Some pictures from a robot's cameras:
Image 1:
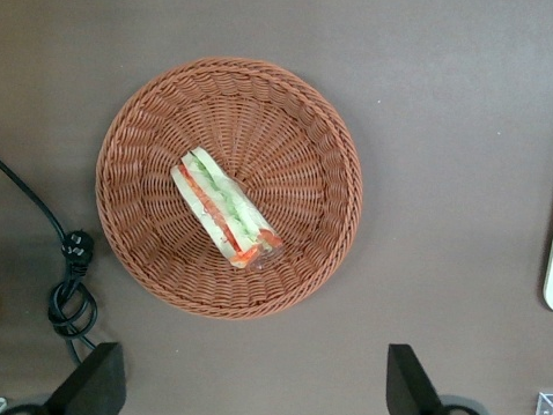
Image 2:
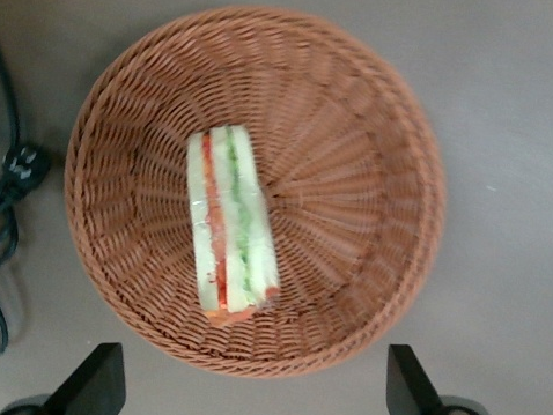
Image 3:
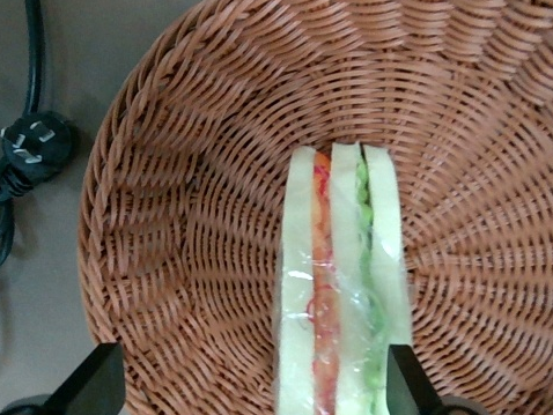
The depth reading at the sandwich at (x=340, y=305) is 17.2 centimetres.
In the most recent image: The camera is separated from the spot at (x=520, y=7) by 16.8 centimetres.
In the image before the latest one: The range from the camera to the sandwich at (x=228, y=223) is 31.6 centimetres.
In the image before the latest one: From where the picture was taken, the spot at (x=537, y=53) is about 34.2 centimetres away.
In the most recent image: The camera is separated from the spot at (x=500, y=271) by 22.2 centimetres.
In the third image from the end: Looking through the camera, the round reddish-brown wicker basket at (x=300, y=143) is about 52.5 centimetres away.
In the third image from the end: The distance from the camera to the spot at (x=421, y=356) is 59.3 centimetres.
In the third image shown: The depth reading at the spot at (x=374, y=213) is 19.3 centimetres.
